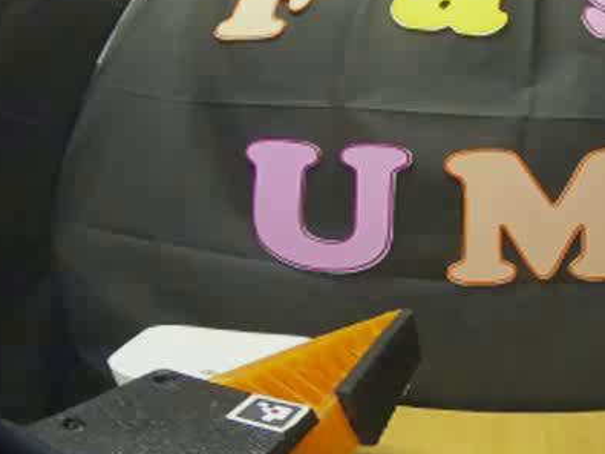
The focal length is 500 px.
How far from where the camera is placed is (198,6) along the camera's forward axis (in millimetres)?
1019

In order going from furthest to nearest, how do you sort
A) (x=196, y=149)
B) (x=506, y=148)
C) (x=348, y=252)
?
(x=196, y=149)
(x=348, y=252)
(x=506, y=148)

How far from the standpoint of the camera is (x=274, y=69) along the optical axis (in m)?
0.919

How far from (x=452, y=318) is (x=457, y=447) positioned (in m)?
0.258

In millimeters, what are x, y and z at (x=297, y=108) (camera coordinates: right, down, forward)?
(-14, -243, 885)

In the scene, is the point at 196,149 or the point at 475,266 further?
the point at 196,149

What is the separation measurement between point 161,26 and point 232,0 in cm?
18.8

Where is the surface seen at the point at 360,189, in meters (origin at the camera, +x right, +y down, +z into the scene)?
(0.101, -0.073, 0.822)

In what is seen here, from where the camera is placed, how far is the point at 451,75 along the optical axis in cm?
77.7

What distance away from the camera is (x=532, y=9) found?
0.732 meters

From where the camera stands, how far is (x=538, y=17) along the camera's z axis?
2.389ft

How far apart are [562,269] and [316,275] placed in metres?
0.423

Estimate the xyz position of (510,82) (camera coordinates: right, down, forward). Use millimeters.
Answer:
(351, -283, 733)

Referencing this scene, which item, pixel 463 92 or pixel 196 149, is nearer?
pixel 463 92

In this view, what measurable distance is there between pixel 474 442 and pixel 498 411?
0.098 meters

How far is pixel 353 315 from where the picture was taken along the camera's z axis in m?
0.847

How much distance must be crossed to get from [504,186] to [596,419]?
0.511 metres

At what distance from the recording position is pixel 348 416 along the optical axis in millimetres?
113

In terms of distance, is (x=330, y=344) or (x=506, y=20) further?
(x=506, y=20)

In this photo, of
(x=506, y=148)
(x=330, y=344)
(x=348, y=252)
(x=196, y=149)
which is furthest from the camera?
(x=196, y=149)

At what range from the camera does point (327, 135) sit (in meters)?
0.854

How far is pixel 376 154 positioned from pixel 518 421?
23.26 inches

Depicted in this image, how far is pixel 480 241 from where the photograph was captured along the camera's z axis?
743mm
